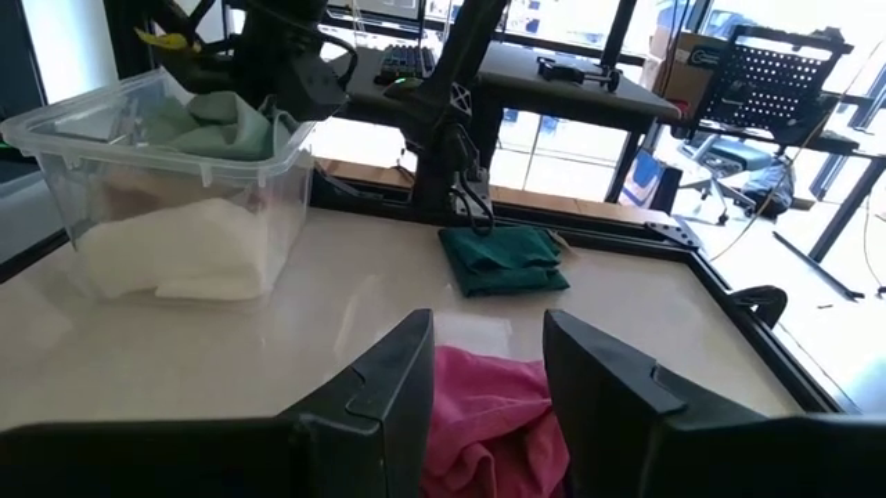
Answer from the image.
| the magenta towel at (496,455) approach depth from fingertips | 9.7 cm |
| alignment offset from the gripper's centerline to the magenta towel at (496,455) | 1.5 cm to the right and 14.0 cm down |
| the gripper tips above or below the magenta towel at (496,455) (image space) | above |
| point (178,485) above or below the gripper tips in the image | below |
